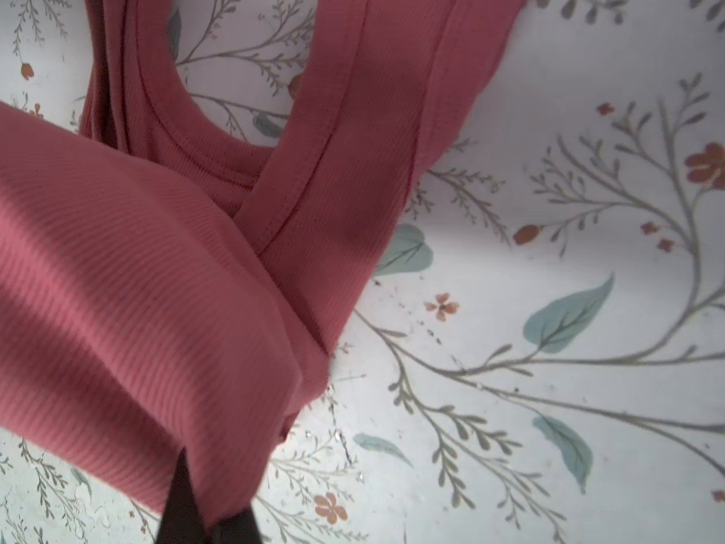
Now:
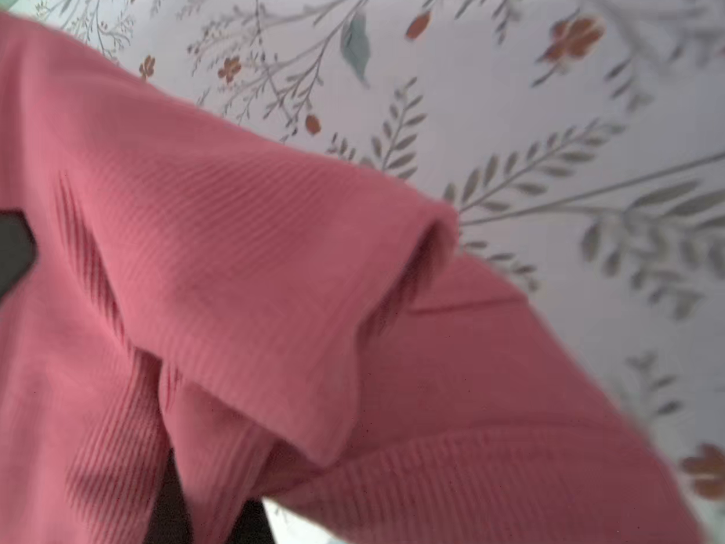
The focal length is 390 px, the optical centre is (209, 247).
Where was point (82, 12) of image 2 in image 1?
out of view
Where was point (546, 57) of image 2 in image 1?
out of view
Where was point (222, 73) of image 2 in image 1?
out of view
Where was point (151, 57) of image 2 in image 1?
out of view
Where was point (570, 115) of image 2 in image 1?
out of view
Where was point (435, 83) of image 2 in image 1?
out of view
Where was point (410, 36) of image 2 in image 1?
out of view
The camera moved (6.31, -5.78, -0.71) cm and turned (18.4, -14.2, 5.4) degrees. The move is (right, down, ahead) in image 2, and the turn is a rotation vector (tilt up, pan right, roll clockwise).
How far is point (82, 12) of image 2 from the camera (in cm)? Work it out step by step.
Same point in image 1: out of view, so can't triangulate
Estimated depth ≈ 32.7 cm
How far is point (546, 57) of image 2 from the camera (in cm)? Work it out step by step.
Same point in image 1: out of view, so can't triangulate
Estimated depth ≈ 12.3 cm
